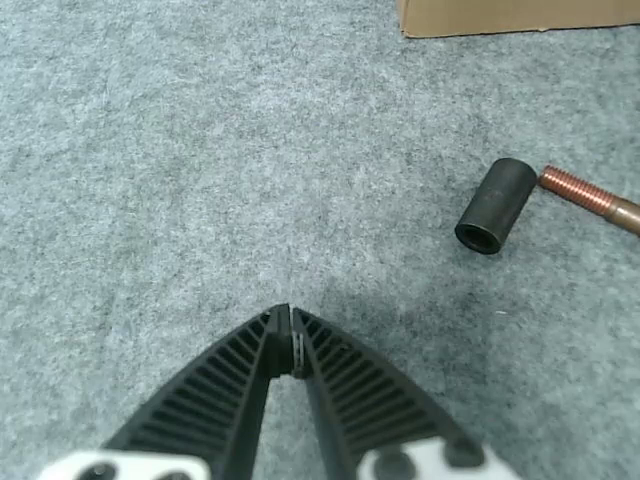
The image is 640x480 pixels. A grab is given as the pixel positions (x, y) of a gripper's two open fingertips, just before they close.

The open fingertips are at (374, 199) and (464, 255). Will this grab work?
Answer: No

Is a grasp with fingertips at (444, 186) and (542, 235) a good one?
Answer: Yes

